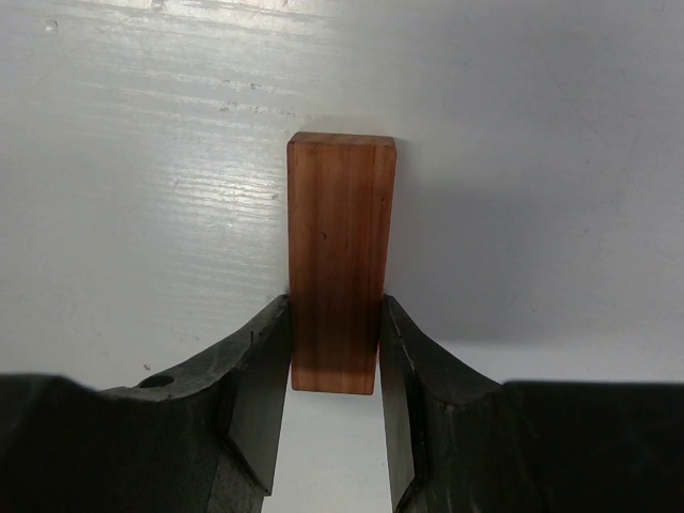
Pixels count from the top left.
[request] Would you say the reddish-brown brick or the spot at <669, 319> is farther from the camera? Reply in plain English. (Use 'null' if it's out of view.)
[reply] Ranking the reddish-brown brick and the spot at <669, 319> by depth, the farther comes out as the spot at <669, 319>.
